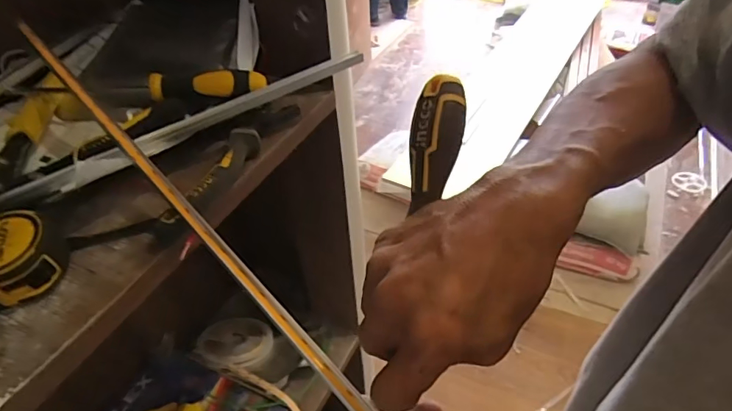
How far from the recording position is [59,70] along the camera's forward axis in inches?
16.45

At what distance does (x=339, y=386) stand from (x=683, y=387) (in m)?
0.211

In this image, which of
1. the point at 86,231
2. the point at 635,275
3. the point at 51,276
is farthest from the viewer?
the point at 635,275

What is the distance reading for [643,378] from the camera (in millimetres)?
321

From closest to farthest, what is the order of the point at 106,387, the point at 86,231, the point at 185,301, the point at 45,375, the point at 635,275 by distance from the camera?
the point at 45,375 → the point at 86,231 → the point at 106,387 → the point at 185,301 → the point at 635,275

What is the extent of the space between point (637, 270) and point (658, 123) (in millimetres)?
1440

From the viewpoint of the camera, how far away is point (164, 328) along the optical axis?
77.9 cm

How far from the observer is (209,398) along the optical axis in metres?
0.690

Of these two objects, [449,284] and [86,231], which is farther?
[86,231]

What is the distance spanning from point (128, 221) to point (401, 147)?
170.5cm

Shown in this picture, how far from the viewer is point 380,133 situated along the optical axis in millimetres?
2391

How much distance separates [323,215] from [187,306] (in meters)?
0.280

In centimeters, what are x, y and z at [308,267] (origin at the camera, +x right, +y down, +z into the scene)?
(-10.5, 11.4, 86.1)

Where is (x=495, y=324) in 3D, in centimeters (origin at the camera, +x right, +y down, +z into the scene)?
(6.1, 5.6, 22.4)

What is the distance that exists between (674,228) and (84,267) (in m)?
1.980

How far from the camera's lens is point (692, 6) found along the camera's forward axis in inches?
12.50

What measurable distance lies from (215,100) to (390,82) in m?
2.330

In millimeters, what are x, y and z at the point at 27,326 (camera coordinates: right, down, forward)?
(-230, 82, 316)

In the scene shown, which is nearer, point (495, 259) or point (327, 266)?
point (495, 259)

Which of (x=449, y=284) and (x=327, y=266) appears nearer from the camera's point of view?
(x=449, y=284)

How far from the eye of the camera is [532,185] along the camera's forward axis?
0.251m

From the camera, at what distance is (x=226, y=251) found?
340 millimetres

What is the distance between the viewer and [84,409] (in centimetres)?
67.9
